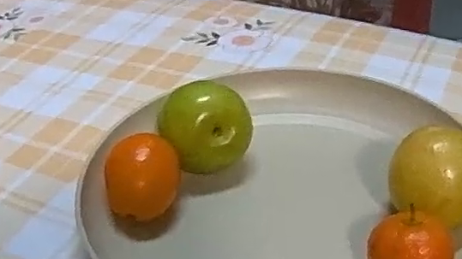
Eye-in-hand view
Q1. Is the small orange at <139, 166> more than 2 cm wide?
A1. Yes

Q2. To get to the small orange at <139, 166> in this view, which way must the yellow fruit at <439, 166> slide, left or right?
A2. left

